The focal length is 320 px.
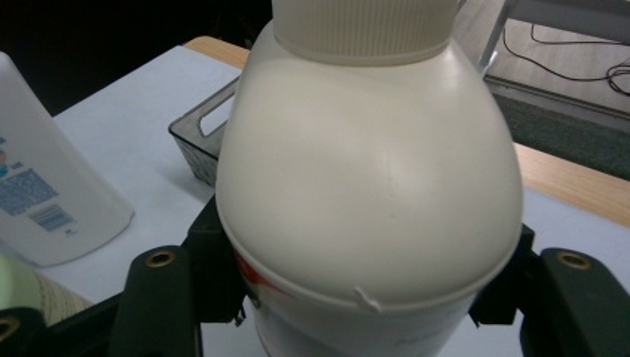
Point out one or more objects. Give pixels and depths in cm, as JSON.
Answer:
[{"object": "cream bottle", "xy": [367, 179], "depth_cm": 5.7}]

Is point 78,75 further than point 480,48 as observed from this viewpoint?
No

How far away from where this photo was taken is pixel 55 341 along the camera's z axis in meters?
0.061

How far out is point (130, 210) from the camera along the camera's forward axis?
1.161ft

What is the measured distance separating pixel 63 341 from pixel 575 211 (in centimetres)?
43.1

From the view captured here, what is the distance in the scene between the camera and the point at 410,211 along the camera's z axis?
5.6 cm

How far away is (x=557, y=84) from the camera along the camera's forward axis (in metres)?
1.494

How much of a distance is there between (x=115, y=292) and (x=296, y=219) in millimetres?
326

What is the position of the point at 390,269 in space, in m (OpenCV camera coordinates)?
(0.013, 0.016, 0.054)

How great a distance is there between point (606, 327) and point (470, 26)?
2197 mm

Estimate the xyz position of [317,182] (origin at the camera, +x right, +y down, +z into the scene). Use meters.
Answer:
(0.001, 0.001, 0.058)

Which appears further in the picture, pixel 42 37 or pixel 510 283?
pixel 42 37

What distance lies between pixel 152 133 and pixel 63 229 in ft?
0.594

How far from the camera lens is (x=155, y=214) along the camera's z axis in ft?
1.172

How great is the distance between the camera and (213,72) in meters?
0.526

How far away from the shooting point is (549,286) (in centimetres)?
6.3

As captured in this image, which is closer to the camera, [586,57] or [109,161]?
[109,161]

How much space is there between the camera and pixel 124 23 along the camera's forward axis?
114.0 centimetres
